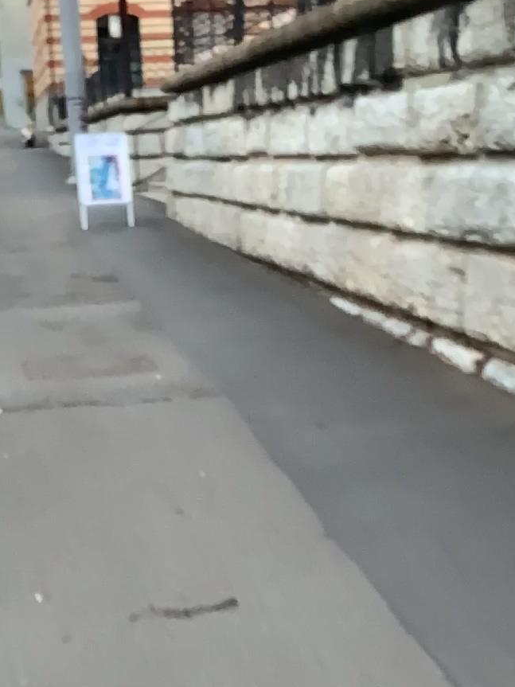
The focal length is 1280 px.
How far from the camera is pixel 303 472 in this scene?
16.4 ft

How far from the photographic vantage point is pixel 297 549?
4.17 meters

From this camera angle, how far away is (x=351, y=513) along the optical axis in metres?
4.51

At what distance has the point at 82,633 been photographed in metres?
3.57

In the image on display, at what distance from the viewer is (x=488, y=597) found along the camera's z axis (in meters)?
3.74
